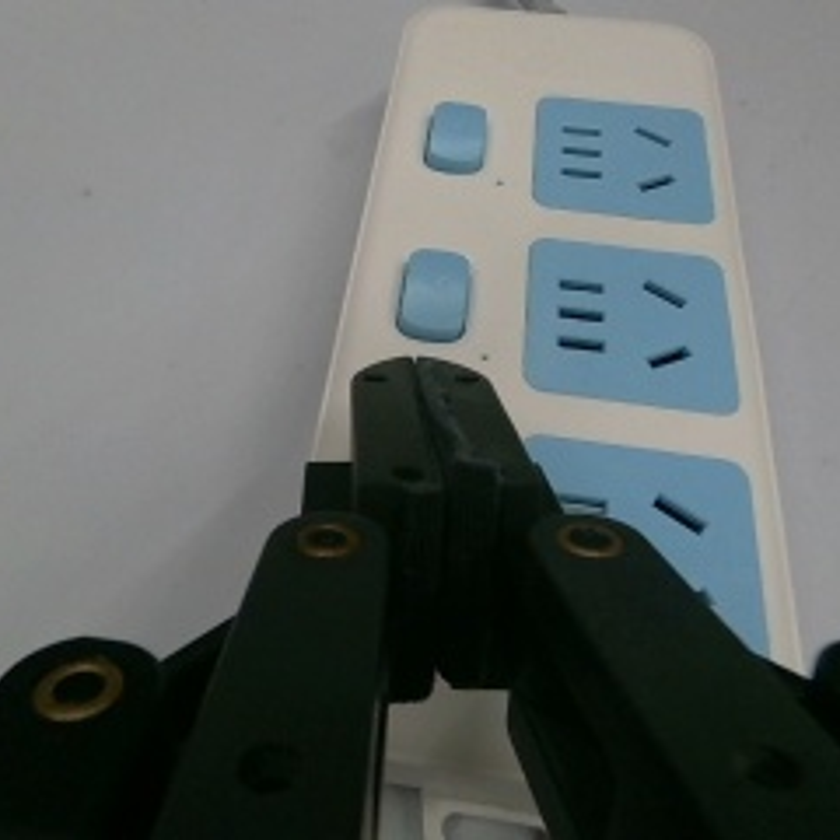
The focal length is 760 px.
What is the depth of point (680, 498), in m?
0.11
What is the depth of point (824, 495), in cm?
14.6
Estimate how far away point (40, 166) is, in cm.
19.4
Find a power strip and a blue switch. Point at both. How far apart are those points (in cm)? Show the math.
Power strip: pixel (547, 271), depth: about 13.7 cm
Blue switch: pixel (435, 274), depth: about 13.3 cm
Gap across the image: about 2.1 cm
Depth gap = 13.7 - 13.3 = 0.4 cm
Distance = sqrt(gap across the image^2 + depth gap^2) = sqrt(2.1^2 + 0.4^2) = 2.1 cm
